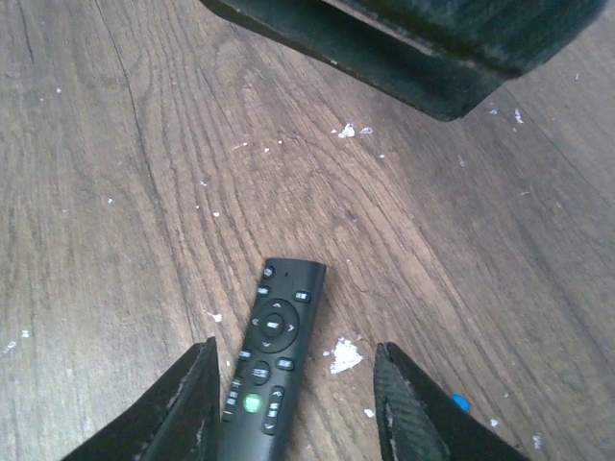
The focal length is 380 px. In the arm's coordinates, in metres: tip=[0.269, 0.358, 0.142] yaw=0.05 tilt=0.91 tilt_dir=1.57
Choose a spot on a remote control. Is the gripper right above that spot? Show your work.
Remote control: pixel (261, 399)
Where the gripper would land: (297, 393)
Gap right in the image ≈ -0.017 m
Gap up in the image ≈ -0.002 m
Image right, in the arm's axes = (cos(yaw), sin(yaw)) = (cos(0.05), sin(0.05)) = (0.999, 0.050)
Image up, in the arm's axes = (-sin(yaw), cos(yaw)) = (-0.050, 0.999)
Move = gap right · image right + gap up · image up = -0.017 · (0.999, 0.050) + (-0.002) · (-0.050, 0.999) = (-0.017, -0.003) m
Target = tip + move = (0.269, 0.358) + (-0.017, -0.003) = (0.252, 0.355) m
Length of the move = √((-0.017)² + (-0.003)²) = 0.017 m
Lined up (within 0.02 m)? 0.017 < 0.02, so yes
